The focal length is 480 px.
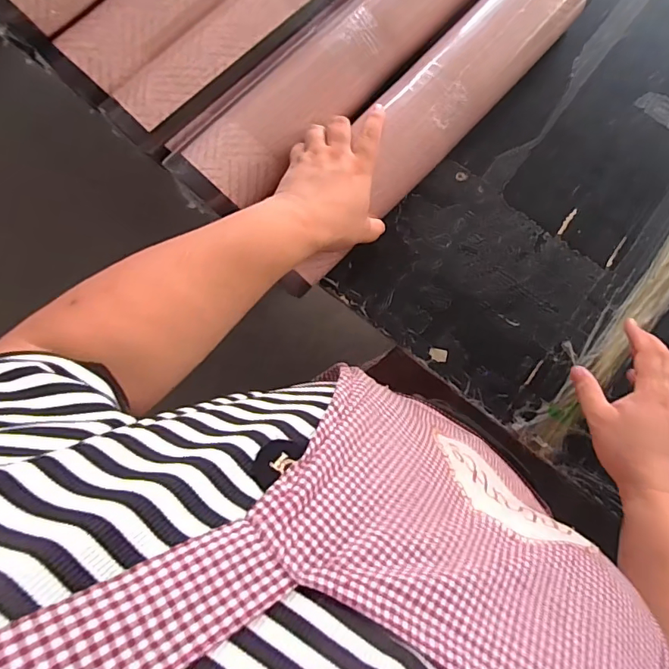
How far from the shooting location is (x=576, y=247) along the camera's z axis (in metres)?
0.50

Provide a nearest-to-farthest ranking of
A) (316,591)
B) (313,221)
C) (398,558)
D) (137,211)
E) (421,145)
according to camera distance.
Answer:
(316,591) → (398,558) → (313,221) → (421,145) → (137,211)

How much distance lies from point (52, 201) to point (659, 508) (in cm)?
209.6

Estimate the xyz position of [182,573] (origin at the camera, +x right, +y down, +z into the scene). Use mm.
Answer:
(-51, 83, 203)

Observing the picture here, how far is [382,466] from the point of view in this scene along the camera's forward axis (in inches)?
10.87

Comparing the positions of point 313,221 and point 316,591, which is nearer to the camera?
point 316,591

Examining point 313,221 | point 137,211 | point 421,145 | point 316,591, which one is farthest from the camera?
point 137,211

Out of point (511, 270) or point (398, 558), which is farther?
point (511, 270)

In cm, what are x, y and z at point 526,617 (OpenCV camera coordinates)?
(9.6, 13.5, 24.5)

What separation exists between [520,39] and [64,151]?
1.81 metres

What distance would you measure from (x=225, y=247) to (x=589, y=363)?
0.40 m

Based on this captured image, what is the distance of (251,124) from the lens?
0.47 m

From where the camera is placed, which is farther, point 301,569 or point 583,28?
point 583,28

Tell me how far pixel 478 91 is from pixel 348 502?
418 millimetres

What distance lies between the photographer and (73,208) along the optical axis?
6.445 ft

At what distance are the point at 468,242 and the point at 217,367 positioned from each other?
91.5cm

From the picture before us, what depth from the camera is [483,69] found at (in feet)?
1.46

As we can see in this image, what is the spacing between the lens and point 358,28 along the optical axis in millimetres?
461

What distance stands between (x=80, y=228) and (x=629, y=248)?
2.03 m

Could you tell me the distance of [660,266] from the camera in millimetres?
485

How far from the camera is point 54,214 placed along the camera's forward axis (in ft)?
6.36

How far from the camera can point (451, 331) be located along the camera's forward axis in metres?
0.52

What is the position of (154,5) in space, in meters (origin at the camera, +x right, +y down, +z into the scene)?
(-0.187, -0.348, 0.491)
